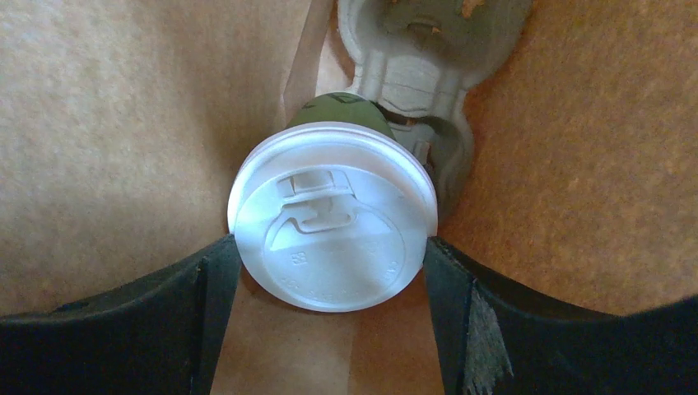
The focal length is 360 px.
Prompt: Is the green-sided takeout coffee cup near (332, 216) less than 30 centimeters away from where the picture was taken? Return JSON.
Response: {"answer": true}

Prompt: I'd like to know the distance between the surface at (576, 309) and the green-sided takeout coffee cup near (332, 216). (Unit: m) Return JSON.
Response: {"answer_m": 0.082}

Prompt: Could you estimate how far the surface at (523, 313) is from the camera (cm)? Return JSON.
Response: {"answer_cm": 6.7}

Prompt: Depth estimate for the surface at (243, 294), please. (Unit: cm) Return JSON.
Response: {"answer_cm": 16.5}

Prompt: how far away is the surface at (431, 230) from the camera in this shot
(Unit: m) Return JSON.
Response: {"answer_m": 0.142}

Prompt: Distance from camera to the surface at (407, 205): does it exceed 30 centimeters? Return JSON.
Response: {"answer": false}

